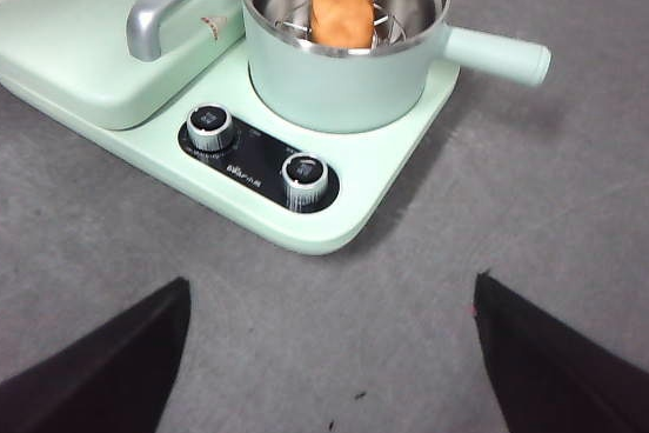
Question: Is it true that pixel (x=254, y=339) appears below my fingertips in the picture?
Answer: Yep.

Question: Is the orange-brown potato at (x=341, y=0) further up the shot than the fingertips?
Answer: Yep.

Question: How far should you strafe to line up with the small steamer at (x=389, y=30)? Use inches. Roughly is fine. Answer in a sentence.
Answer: The arm's lateral step to align the jaws with the small steamer at (x=389, y=30) is 2 inches to the right.

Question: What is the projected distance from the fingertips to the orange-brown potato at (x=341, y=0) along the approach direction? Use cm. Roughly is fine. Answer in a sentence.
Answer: In the gripper's forward direction, the gap from the tips to the orange-brown potato at (x=341, y=0) measures 31 centimetres.

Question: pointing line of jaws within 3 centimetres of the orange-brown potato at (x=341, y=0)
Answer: nope

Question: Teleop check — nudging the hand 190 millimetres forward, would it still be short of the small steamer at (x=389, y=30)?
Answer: yep

